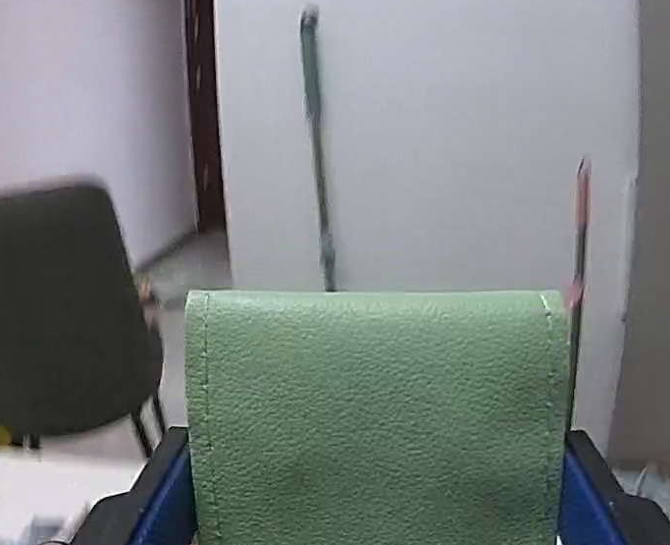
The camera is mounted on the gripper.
d(pixel column 131, row 36, pixel column 424, row 357) (m) ... 3.7
range to pixel column 442, row 242 (m) ... 1.4
pixel column 424, row 357 depth estimate (m) ... 0.1
